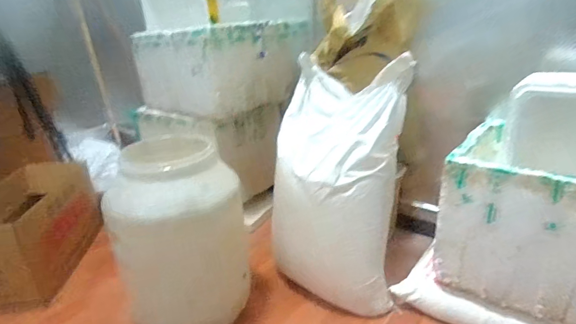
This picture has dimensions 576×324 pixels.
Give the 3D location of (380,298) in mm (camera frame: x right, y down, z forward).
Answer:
(300, 441, 1188)

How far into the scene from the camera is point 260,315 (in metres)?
1.203

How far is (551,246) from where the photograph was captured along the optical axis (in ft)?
2.957

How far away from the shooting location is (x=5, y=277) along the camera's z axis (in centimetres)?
125.6

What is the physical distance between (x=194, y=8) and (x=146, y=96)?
0.556m

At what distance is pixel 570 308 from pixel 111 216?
3.919 ft

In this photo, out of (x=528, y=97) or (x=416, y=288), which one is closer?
(x=528, y=97)

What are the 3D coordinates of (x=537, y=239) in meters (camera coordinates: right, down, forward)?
(0.612, 0.190, 0.914)

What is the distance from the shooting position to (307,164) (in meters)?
1.126

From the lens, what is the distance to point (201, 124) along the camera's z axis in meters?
1.621

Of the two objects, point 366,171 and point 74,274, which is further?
point 74,274

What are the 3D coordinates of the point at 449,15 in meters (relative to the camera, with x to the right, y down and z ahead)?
(0.601, -0.545, 1.399)

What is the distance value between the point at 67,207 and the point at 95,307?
17.23 inches

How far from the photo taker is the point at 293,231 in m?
1.225

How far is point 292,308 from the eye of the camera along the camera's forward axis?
121.1cm

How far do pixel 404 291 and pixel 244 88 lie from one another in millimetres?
972

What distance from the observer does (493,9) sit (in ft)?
4.320

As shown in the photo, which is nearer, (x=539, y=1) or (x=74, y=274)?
(x=539, y=1)

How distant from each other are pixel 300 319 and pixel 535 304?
648 millimetres

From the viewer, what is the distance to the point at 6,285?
125.0cm

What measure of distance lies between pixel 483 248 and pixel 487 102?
715mm

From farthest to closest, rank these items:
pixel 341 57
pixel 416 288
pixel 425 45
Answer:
pixel 425 45, pixel 341 57, pixel 416 288

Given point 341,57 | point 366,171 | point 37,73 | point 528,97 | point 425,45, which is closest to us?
point 528,97
